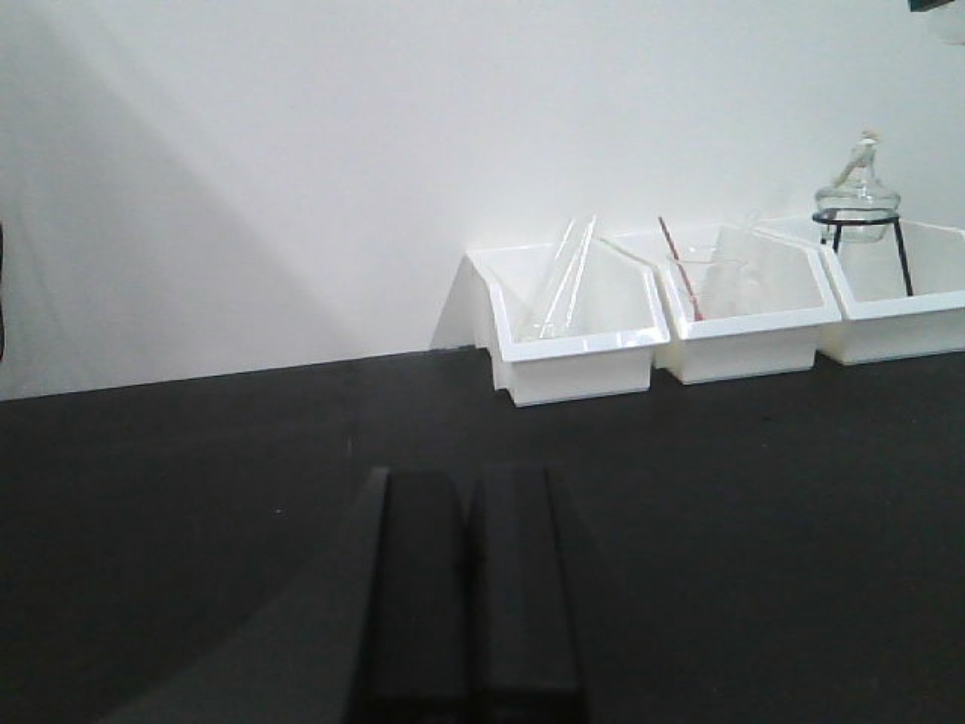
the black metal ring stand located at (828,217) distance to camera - 765 mm
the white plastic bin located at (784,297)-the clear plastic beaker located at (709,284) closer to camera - the white plastic bin
